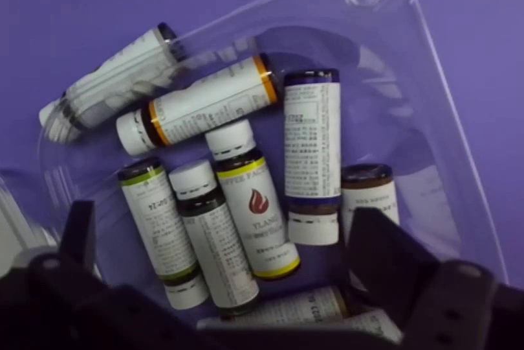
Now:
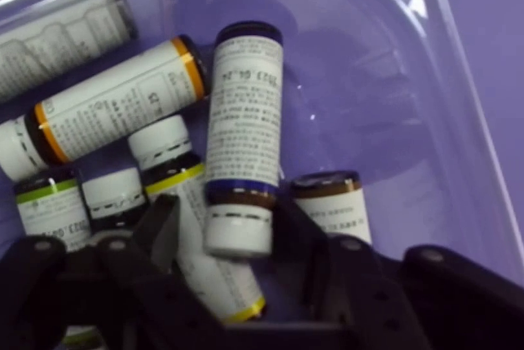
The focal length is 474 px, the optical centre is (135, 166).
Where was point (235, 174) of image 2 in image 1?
moved
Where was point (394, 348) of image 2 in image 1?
on the gripper
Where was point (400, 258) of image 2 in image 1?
on the gripper
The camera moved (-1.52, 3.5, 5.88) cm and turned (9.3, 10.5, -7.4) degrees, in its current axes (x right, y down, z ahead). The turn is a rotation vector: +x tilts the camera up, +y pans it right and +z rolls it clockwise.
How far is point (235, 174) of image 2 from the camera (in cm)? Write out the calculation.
Same point in image 1: it moved, so can't triangulate
Depth by eye: about 15.0 cm
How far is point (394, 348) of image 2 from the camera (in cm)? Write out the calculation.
Same point in image 1: it moves with the camera, so can't triangulate
Depth by eye: about 8.0 cm
